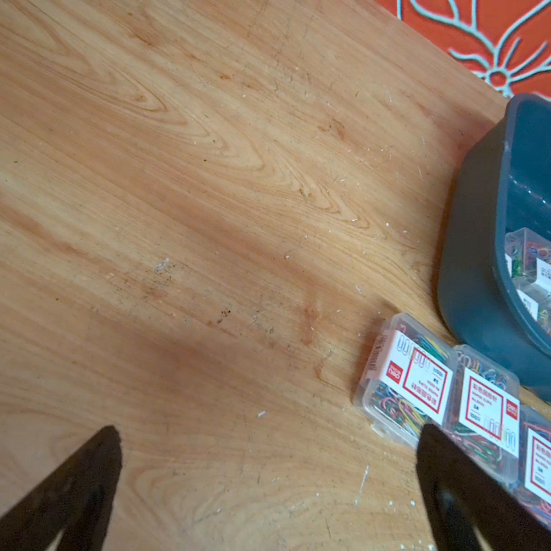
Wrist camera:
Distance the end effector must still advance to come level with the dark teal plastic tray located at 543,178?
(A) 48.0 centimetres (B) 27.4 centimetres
(B) 27.4 centimetres

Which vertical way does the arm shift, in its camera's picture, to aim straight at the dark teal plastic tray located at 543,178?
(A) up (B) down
(A) up

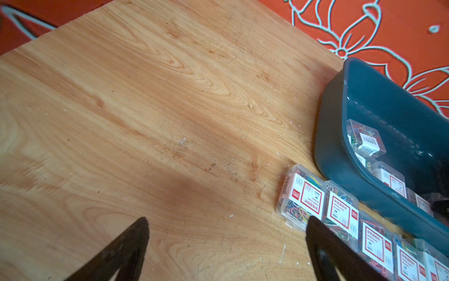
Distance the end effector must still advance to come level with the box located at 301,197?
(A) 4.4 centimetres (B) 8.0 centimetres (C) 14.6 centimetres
(B) 8.0 centimetres

